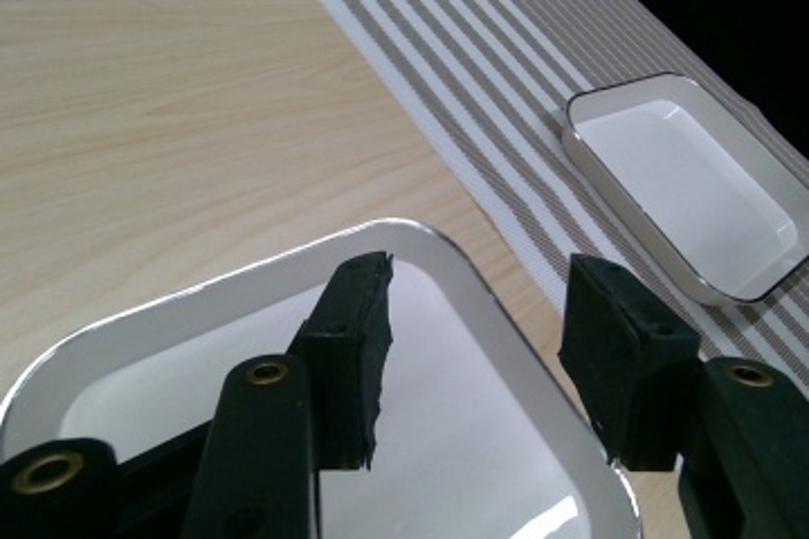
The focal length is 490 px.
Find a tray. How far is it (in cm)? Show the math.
Position in the image: (720, 212)
Edges: (596, 91), (784, 278)
Apparent size = sqrt((784 - 596)**2 + (278 - 91)**2) = 265 px
Real size ~ 15.9 cm
Distance from the camera = focal length * real size / apparent size = 490 * 15.9 / 265 = 29.4 cm
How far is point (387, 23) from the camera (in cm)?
30.5
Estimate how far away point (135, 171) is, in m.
0.198
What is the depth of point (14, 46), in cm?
21.1
